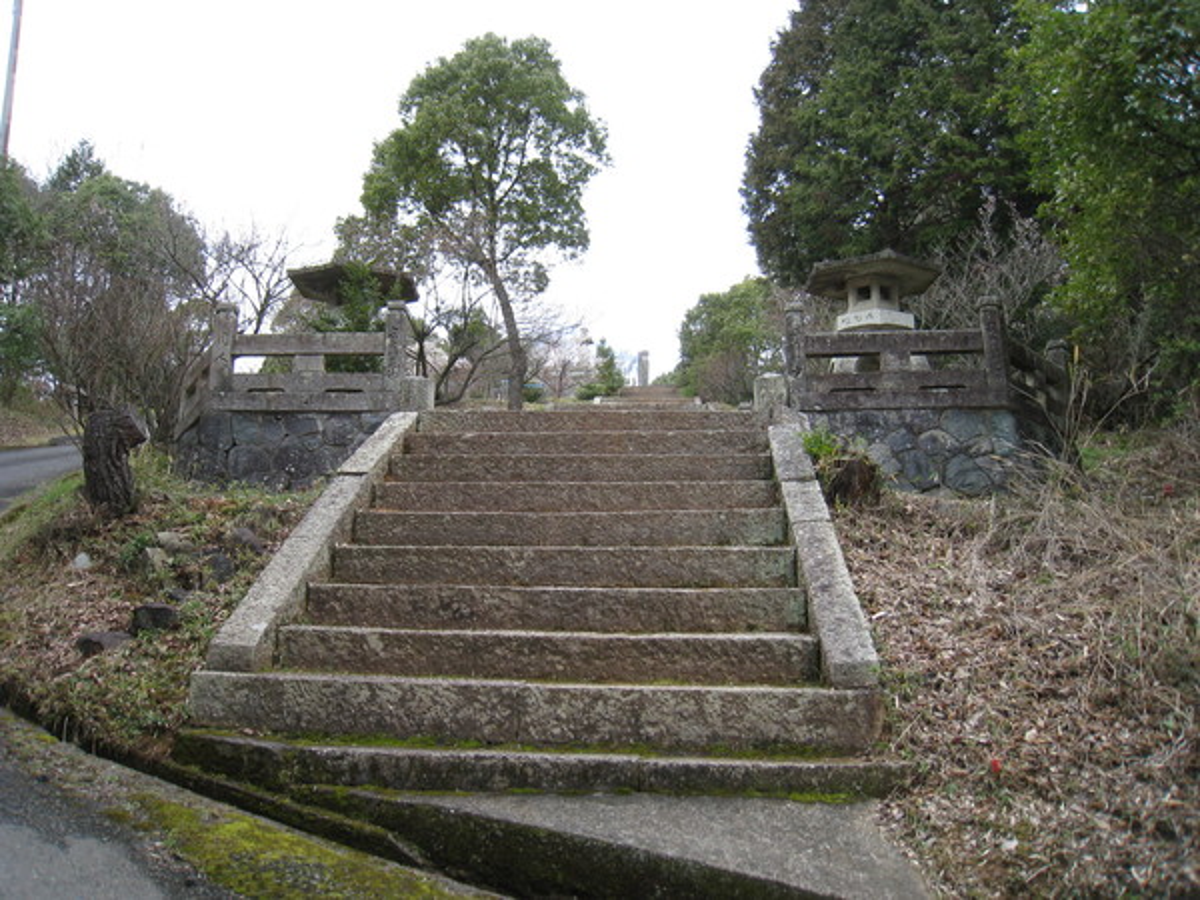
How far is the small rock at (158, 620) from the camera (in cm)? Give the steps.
Opposite edges: (130, 620), (179, 615)
Physical size ≈ 26.6 cm
Apparent size = √((179 − 130)² + (620 − 615)²) = 49 px
Focal length ≈ 840 px
Distance = focal length × physical size ÷ apparent size = 840 × 26.6 ÷ 49 = 456.0 cm
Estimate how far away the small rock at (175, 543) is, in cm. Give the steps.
Opposite edges: (156, 542), (193, 542)
Physical size ≈ 24.1 cm
Apparent size = 193 − 156 = 37 px
Distance = focal length × physical size ÷ apparent size = 840 × 24.1 ÷ 37 = 547.1 cm
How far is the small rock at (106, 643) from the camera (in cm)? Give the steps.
Opposite edges: (78, 651), (129, 634)
Physical size ≈ 28.3 cm
Apparent size = √((129 − 78)² + (651 − 634)²) = 54 px
Distance = focal length × physical size ÷ apparent size = 840 × 28.3 ÷ 54 = 440.2 cm
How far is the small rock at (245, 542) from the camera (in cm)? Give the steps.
Opposite edges: (230, 532), (266, 548)
Physical size ≈ 25.4 cm
Apparent size = √((266 − 230)² + (548 − 532)²) = 39 px
Distance = focal length × physical size ÷ apparent size = 840 × 25.4 ÷ 39 = 547.1 cm
